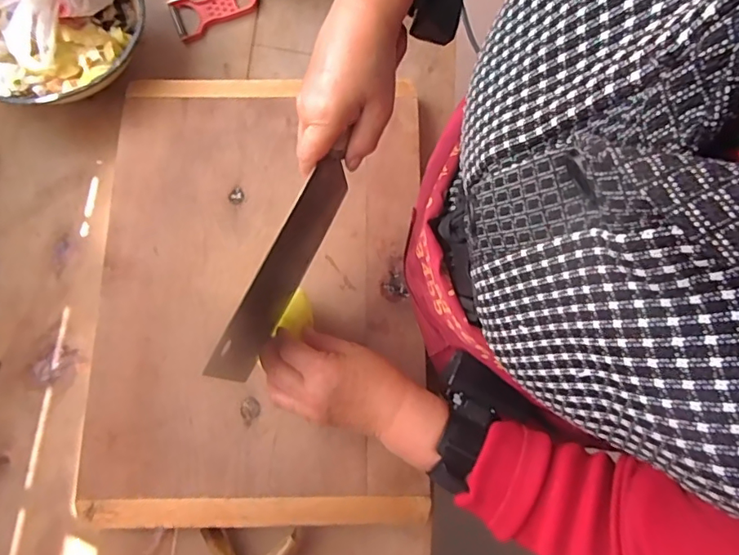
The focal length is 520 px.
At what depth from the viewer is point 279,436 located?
1.553 feet

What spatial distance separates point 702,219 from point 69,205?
0.579 metres

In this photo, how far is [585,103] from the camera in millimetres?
195

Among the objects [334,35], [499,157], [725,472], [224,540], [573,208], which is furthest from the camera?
[224,540]

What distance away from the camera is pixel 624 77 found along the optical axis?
0.584 ft

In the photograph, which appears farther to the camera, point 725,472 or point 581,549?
point 581,549

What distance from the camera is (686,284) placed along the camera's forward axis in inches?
6.84

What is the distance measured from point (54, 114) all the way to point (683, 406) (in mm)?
633

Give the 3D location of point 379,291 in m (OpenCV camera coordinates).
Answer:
(0.009, 0.013, 0.501)

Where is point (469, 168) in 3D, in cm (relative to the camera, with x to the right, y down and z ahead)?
(5.5, -6.0, 28.4)

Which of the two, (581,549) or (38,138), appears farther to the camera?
(38,138)

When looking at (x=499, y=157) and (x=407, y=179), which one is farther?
(x=407, y=179)

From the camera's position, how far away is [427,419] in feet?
1.269

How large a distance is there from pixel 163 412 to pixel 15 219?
269 mm

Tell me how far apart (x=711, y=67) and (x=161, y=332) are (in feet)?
1.533

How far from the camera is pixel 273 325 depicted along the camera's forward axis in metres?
0.441

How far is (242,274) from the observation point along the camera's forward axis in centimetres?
49.6

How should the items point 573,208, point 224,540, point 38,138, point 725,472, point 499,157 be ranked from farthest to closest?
1. point 38,138
2. point 224,540
3. point 499,157
4. point 573,208
5. point 725,472

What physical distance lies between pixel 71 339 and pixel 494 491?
1.392ft

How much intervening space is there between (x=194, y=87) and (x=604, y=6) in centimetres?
45.3

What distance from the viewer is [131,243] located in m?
0.503

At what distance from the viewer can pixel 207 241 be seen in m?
0.511

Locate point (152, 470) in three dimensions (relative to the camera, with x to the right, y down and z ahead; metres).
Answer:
(-0.195, 0.172, 0.465)
